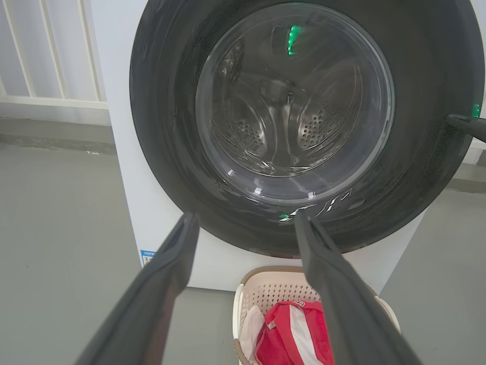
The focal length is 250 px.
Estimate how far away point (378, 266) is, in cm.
53.2
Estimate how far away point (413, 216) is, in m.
0.40
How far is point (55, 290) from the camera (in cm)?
60.1
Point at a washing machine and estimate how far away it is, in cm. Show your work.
Position in the image: (281, 99)
Opposite edges: (116, 146), (468, 146)
Apparent span = 468 - 116 = 352 px
Real span ≈ 55.0 cm
Depth = focal length · real span / apparent span = 250 · 55.0 / 352 = 39.1 cm
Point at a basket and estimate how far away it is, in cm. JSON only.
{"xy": [274, 284], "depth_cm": 54.2}
